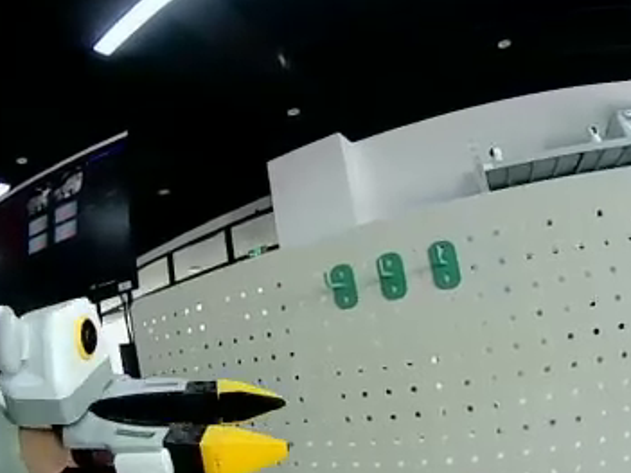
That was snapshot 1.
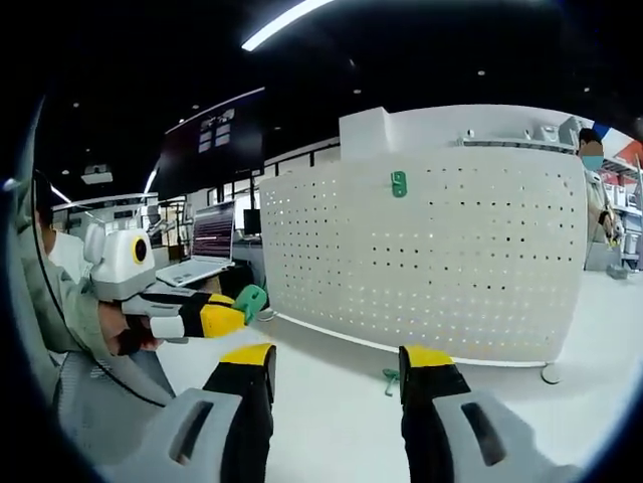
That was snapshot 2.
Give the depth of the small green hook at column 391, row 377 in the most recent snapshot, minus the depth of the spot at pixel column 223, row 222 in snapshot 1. -4.17 metres.
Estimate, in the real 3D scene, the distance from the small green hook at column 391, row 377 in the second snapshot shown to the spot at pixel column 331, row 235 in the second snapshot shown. About 0.29 metres.
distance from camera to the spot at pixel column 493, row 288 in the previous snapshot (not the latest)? About 0.31 metres.
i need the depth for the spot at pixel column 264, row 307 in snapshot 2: About 0.61 metres.
